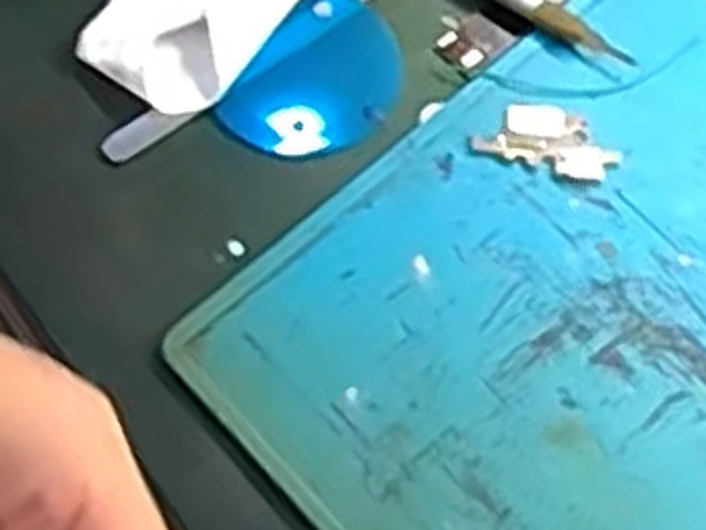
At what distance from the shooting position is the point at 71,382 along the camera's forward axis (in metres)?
0.285

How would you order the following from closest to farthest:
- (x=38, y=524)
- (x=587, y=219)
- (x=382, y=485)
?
1. (x=38, y=524)
2. (x=382, y=485)
3. (x=587, y=219)

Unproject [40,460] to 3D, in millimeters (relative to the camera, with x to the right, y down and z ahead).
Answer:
(-63, 39, 271)

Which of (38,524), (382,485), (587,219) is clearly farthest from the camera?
(587,219)

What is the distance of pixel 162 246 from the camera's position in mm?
377

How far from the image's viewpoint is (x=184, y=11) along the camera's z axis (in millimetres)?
407

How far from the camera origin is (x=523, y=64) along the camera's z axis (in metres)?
0.411

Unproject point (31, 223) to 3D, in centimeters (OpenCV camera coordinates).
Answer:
(-9.2, -1.2, 38.0)

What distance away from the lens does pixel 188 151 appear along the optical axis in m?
0.393

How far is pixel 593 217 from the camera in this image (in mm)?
391

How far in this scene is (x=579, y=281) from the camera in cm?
38.4

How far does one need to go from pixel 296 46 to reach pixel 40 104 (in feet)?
0.263

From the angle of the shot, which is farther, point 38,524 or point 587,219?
point 587,219

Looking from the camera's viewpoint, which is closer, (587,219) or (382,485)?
(382,485)

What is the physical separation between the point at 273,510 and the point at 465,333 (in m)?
0.071

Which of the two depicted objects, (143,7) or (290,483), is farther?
(143,7)

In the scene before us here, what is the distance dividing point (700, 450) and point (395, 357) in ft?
0.276

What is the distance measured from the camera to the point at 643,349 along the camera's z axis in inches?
14.84

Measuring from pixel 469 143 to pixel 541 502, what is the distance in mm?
106

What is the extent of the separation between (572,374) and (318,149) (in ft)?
0.320

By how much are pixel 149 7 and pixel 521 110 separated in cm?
11.8

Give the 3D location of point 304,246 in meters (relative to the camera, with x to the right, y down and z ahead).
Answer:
(-0.014, -0.005, 0.382)

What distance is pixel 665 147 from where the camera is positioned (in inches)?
15.83
